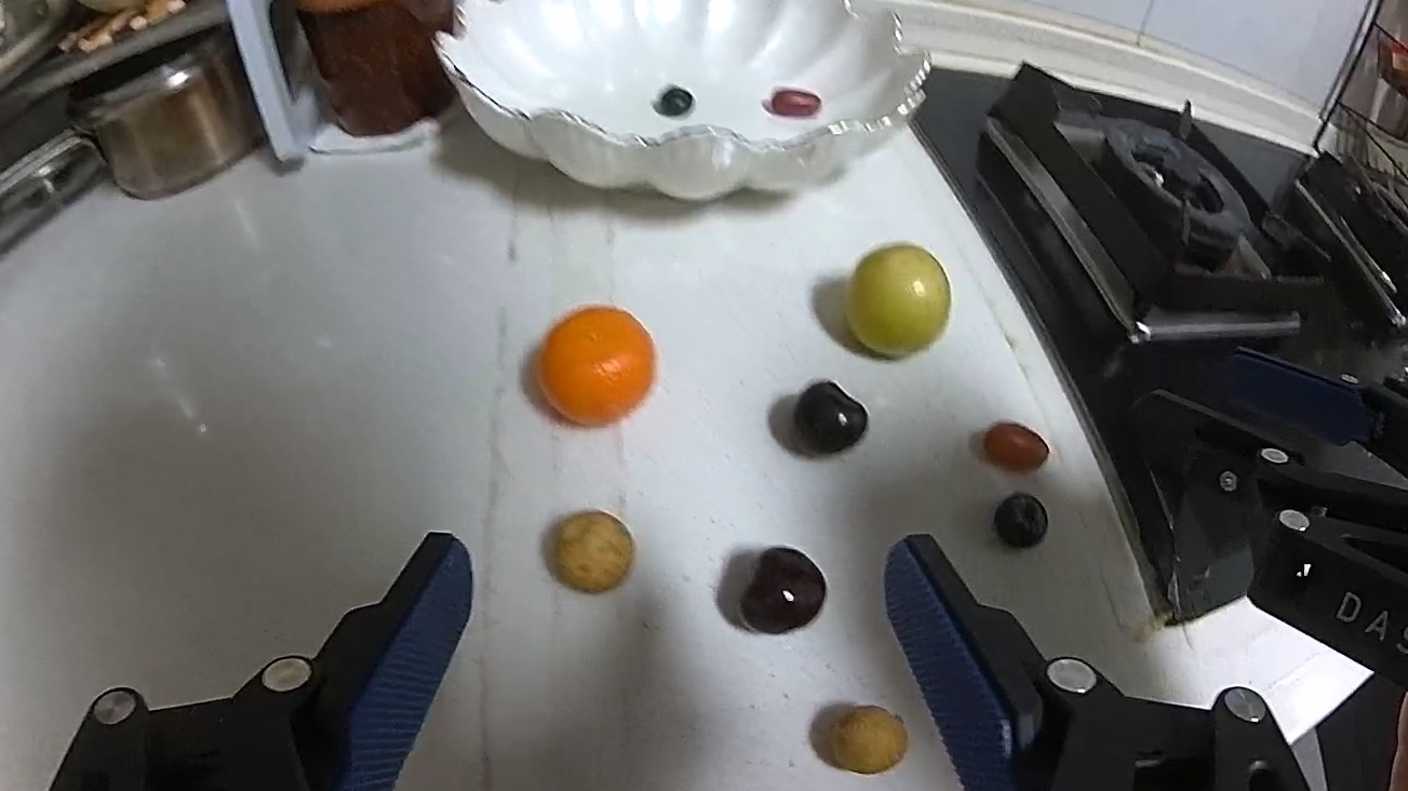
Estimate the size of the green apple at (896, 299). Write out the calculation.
Actual size ~ 4.9 cm
Edges: (896, 242), (896, 359)
Size in pixels = 359 - 242 = 117 px
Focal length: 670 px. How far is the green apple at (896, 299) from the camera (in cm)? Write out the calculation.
Depth = focal length * actual size / size in pixels = 670 * 4.9 / 117 = 28.1 cm
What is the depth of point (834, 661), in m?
0.201
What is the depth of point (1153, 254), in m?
0.272
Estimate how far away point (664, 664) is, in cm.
19.9
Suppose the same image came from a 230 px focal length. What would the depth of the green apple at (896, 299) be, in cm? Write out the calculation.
Depth = focal length * actual size / size in pixels = 230 * 4.9 / 117 = 9.6 cm
